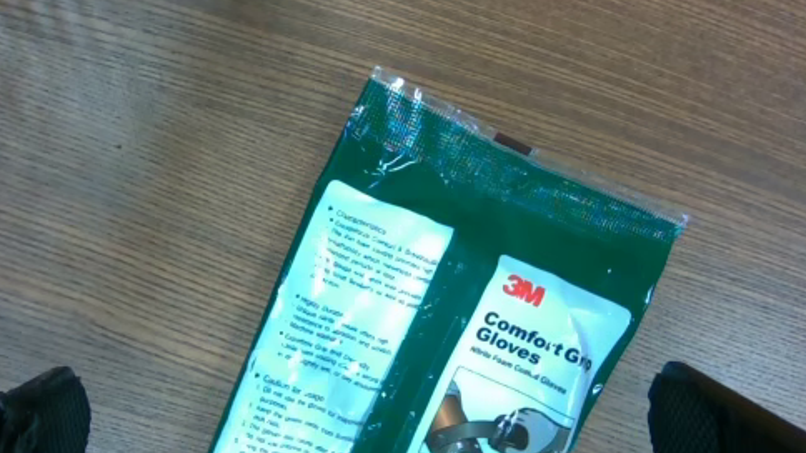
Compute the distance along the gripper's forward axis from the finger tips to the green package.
About 0.106m along the axis.

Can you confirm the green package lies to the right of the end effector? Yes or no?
yes

